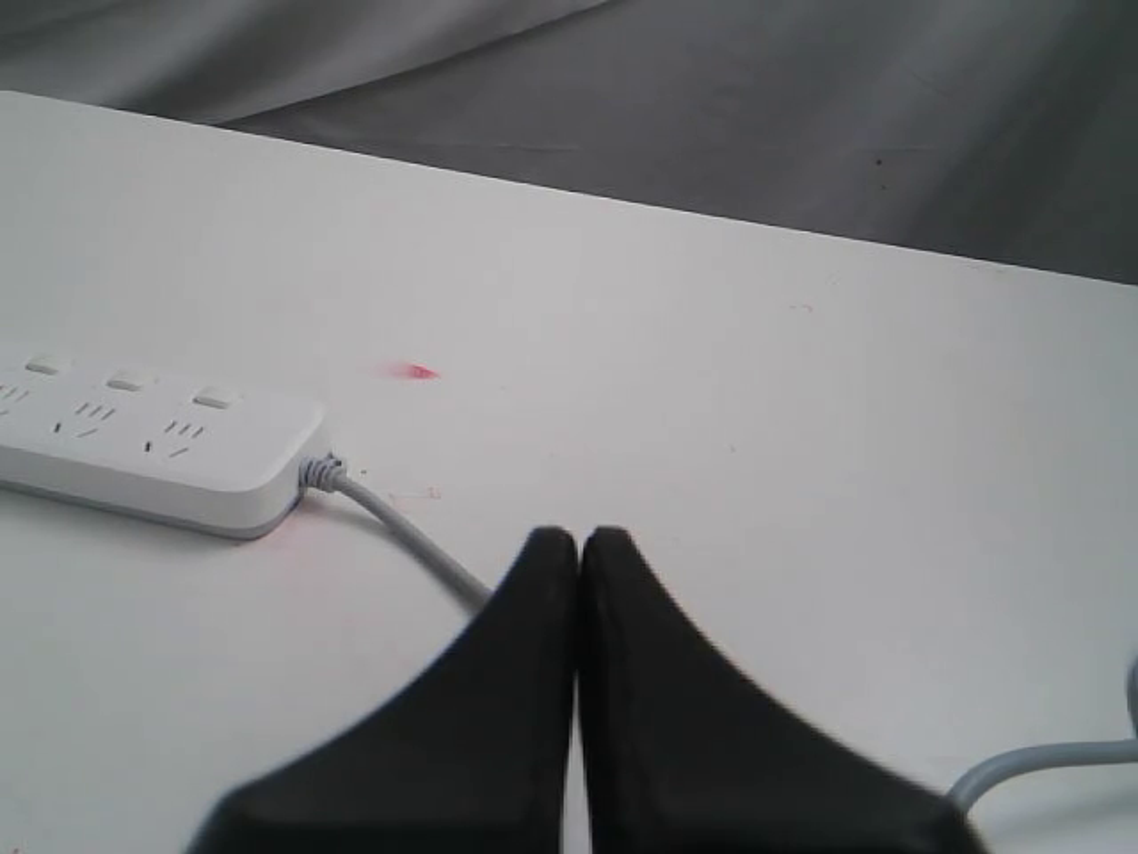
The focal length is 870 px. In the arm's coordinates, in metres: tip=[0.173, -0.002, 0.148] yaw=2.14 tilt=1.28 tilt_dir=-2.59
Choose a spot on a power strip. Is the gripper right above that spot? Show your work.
Power strip: pixel (160, 445)
Where the gripper would land: below the image
Gap right in the image ≈ -0.158 m
Gap up in the image ≈ 0.203 m
Image right, in the arm's axes = (cos(yaw), sin(yaw)) = (cos(2.14), sin(2.14)) = (-0.539, 0.842)
Image up, in the arm's axes = (-sin(yaw), cos(yaw)) = (-0.842, -0.539)
Move = gap right * image right + gap up * image up = -0.158 * (-0.539, 0.842) + 0.203 * (-0.842, -0.539) = (-0.086, -0.242) m
New position = tip + move = (0.173, -0.002) + (-0.086, -0.242) = (0.087, -0.244) m
Length of the move = sqrt((-0.086)^2 + (-0.242)^2) = 0.257 m
Lined up (within 0.02 m)? 0.257 >= 0.02, so no
